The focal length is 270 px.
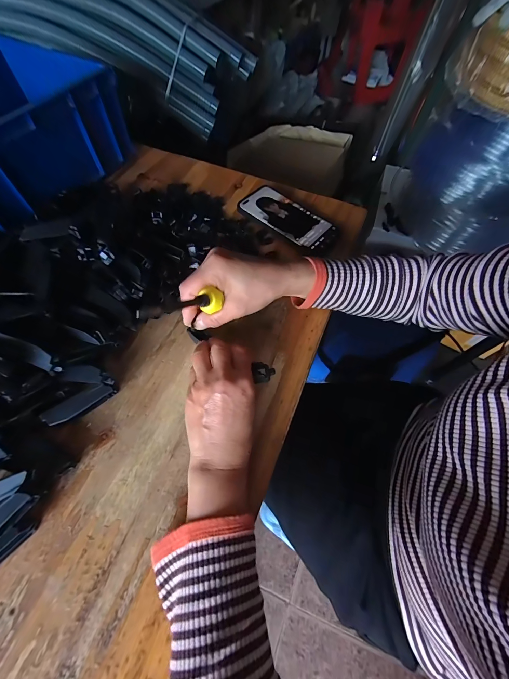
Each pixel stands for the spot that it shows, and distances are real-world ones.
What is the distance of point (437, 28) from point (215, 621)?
1.232m

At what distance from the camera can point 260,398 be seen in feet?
0.993

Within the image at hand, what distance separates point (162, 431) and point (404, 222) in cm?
83.9

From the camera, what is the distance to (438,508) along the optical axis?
0.198 m

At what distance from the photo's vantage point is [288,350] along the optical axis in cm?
33.4

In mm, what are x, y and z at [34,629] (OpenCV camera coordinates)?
(-173, 227, 210)

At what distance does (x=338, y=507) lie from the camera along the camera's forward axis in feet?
1.074

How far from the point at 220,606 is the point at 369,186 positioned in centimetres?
124.2

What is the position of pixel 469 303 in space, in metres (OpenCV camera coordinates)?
(0.214, -0.036, 0.270)

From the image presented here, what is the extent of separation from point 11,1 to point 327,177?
0.860m

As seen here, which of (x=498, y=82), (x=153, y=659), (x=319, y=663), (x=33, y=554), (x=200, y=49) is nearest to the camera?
(x=153, y=659)

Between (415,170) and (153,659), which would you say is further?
(415,170)

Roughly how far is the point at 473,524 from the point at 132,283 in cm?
37.9

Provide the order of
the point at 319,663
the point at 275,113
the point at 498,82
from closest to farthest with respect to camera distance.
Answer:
1. the point at 498,82
2. the point at 319,663
3. the point at 275,113

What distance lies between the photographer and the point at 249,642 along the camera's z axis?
0.579ft

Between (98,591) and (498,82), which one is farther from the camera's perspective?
(498,82)

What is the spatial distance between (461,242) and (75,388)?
0.899m

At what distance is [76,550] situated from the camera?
23.4 cm

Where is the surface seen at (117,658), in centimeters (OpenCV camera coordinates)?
(-10.5, 24.2, 20.3)

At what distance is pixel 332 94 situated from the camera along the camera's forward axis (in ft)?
5.940

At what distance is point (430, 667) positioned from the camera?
278 millimetres

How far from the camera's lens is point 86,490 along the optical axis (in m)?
0.258
